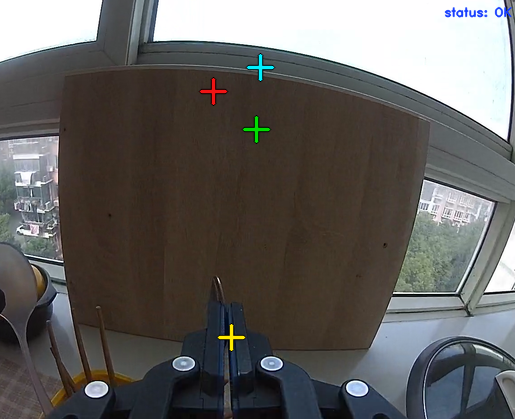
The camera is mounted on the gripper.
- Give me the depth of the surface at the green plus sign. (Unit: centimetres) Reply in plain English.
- I'd estimate 34.3 centimetres.
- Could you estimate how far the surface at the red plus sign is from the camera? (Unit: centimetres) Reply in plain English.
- Approximately 32.6 centimetres.
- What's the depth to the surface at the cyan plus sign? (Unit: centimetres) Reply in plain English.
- The surface at the cyan plus sign sits about 38.8 centimetres away.
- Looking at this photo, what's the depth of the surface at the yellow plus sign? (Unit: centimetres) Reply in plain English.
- That's 9.2 centimetres.
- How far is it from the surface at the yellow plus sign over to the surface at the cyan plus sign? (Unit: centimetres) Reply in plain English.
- Around 39.8 centimetres.
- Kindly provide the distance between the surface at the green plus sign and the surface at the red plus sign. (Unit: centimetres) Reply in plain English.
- Somewhere around 7.3 centimetres.
